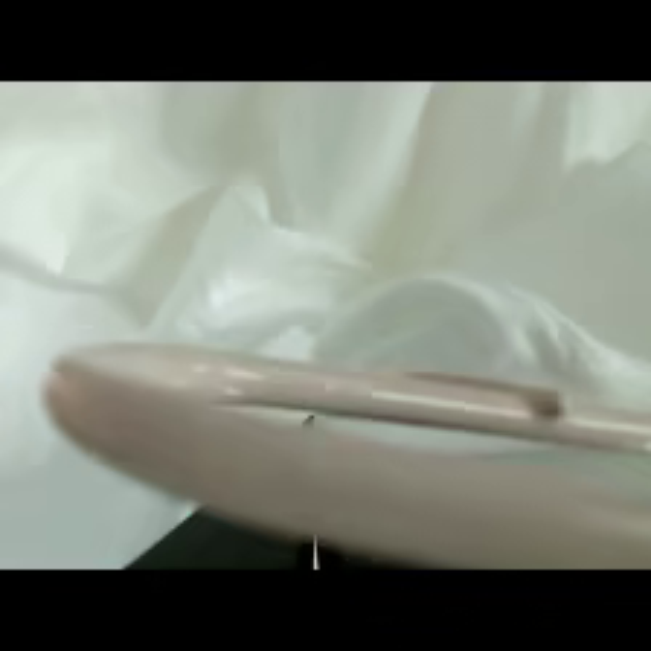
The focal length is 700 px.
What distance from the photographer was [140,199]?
0.765 feet

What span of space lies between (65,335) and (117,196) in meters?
0.049

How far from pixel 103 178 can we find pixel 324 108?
8.2 centimetres

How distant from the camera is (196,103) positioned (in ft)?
0.761

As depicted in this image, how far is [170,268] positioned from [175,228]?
0.57 inches

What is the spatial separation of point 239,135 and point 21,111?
77 mm

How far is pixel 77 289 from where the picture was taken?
226 millimetres

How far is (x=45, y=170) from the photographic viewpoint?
0.207 metres

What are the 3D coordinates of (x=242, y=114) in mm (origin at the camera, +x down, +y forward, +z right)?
(-78, 243, -21)

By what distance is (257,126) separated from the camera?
0.247 meters

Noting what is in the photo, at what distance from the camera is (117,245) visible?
233mm

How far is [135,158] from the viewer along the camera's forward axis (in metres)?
0.227

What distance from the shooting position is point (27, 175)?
20.3 centimetres

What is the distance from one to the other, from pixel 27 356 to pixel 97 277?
3.4 cm

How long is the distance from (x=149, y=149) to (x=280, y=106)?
4.9 centimetres

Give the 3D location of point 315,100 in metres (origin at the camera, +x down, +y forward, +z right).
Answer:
(-0.084, 0.246, 0.004)

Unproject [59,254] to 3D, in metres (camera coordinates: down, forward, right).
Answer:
(-0.026, 0.218, -0.076)

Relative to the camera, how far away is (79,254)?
22.4 centimetres
